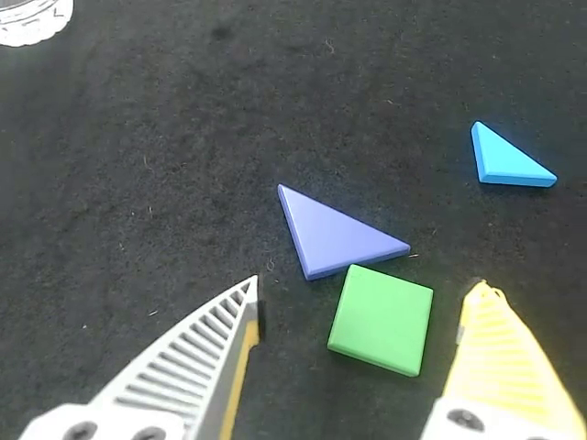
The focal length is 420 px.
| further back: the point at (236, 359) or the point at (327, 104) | point at (327, 104) |
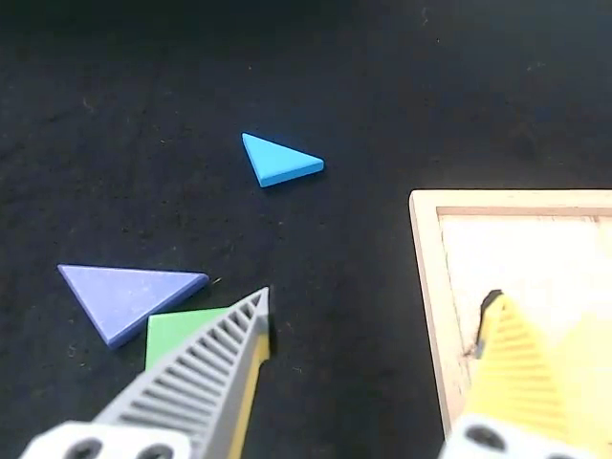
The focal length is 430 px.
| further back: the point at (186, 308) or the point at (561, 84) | point at (561, 84) |
